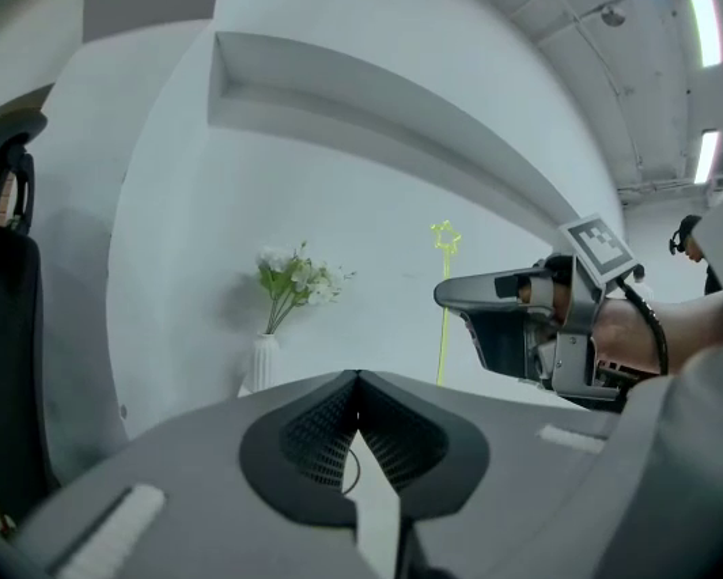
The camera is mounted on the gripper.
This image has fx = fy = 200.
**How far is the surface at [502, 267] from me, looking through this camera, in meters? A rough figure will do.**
I'd say 0.69m.

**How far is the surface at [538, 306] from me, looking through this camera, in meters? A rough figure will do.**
I'd say 0.14m.

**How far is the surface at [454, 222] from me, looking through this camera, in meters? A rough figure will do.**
I'd say 0.58m.

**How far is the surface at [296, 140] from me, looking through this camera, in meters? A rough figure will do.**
I'd say 0.40m.

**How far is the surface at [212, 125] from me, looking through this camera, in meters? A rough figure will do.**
I'd say 0.32m.

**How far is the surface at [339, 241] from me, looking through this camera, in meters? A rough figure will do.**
I'd say 0.47m.

